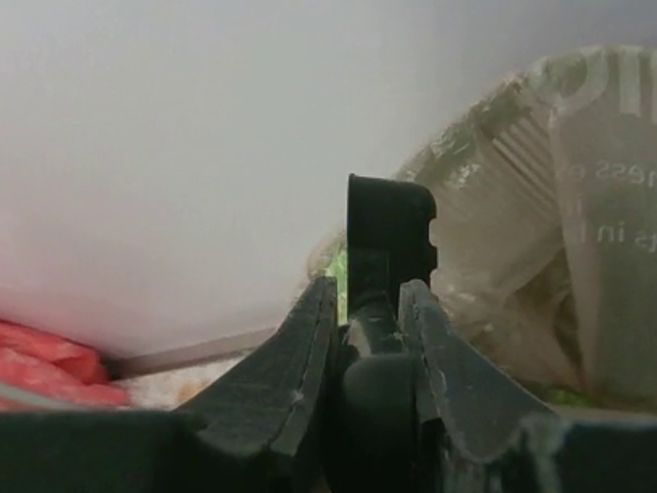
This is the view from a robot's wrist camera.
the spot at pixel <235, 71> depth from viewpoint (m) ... 0.46
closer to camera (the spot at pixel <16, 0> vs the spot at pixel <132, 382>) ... spot at pixel <16, 0>
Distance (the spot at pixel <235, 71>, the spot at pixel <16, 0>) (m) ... 0.14
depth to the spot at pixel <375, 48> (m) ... 0.42
